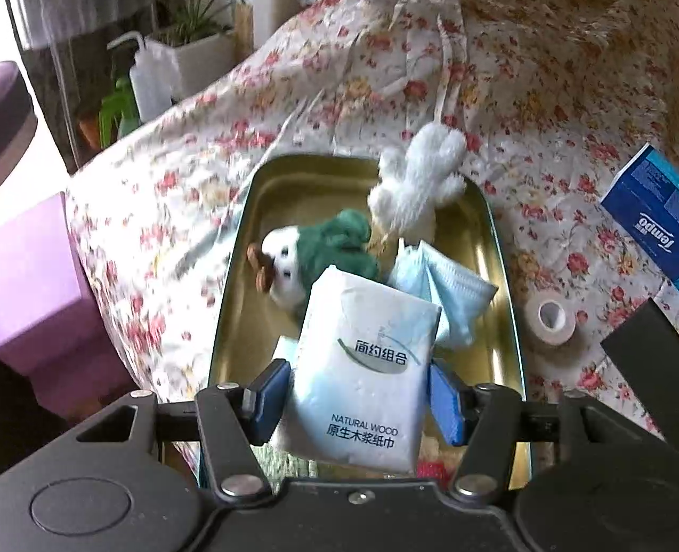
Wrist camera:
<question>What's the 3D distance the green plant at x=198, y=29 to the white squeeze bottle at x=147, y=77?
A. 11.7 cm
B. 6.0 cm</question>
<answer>A</answer>
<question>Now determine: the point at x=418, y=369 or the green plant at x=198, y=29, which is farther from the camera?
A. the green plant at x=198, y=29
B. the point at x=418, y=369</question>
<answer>A</answer>
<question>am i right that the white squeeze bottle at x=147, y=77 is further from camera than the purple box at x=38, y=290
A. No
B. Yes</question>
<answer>B</answer>
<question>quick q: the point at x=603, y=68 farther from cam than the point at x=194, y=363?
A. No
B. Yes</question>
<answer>B</answer>
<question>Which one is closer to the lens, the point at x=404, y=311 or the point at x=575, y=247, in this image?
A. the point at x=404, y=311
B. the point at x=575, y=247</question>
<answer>A</answer>
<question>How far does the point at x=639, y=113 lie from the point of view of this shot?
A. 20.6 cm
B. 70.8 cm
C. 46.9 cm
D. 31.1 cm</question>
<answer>C</answer>
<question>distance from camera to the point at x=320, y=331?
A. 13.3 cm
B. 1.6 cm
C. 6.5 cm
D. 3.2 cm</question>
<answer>A</answer>
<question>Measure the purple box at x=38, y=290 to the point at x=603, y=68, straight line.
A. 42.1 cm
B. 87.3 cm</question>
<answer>B</answer>
